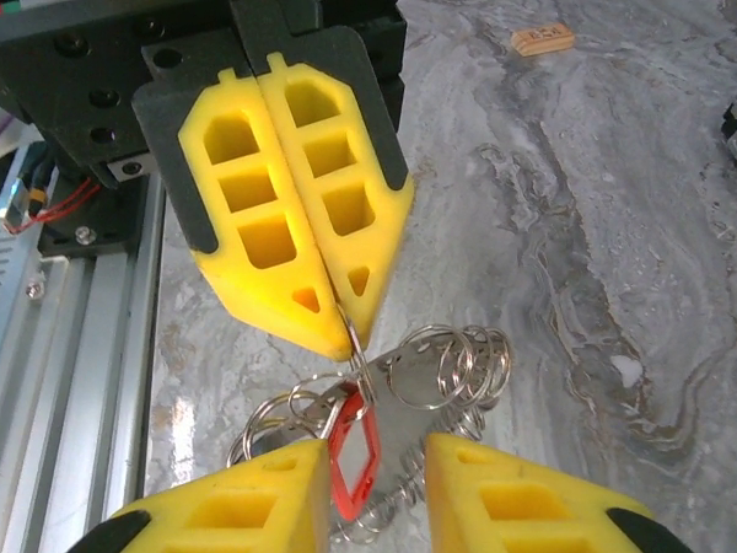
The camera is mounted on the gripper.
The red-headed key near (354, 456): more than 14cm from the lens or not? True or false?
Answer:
true
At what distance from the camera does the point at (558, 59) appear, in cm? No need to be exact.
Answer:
51cm
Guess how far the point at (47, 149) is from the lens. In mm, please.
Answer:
427mm
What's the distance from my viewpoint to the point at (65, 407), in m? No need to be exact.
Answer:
0.28m
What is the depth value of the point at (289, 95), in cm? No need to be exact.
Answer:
11cm
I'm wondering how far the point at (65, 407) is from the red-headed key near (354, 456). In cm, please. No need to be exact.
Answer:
18cm
